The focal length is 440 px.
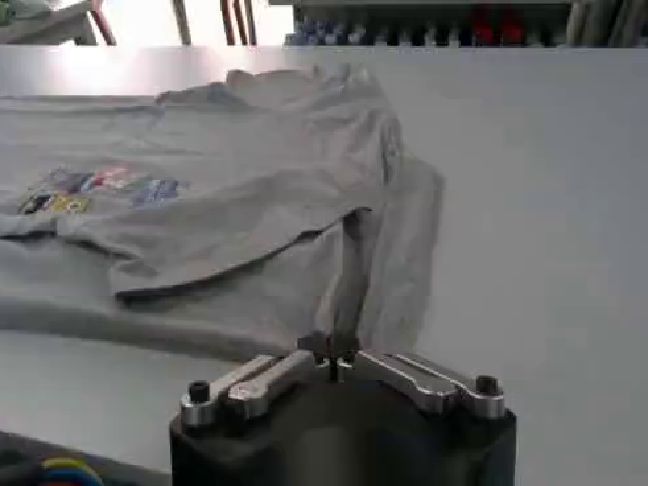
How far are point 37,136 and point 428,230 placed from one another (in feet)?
1.41

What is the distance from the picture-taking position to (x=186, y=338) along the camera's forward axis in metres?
0.25

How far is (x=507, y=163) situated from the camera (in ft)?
1.23

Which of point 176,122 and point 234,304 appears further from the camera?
point 176,122

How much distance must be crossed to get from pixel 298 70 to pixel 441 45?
0.88 m

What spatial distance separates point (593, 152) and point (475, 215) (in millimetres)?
147

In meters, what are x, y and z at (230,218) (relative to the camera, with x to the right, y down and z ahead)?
(-0.070, -0.018, 0.326)

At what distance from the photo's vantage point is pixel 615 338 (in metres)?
0.24

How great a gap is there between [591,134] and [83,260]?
44.4 centimetres

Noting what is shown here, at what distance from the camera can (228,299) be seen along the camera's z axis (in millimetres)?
269

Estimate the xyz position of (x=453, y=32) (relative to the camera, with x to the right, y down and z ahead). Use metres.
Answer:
(0.386, -0.627, 1.316)

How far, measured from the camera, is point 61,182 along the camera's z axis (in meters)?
0.38

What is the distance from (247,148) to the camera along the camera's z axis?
0.41m

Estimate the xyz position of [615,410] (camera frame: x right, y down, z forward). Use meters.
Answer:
(0.140, 0.080, 0.208)

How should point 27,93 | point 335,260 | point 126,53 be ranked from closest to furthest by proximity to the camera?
1. point 335,260
2. point 27,93
3. point 126,53

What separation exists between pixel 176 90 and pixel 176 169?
203mm

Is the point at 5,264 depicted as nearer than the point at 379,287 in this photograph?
No

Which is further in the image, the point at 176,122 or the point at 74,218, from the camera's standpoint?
the point at 176,122

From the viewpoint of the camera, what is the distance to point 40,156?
431mm

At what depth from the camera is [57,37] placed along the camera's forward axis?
1.01 meters

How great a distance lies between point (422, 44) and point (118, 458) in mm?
1353

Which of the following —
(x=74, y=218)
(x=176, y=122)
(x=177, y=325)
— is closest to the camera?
(x=177, y=325)

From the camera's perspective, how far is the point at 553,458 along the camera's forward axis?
192 millimetres
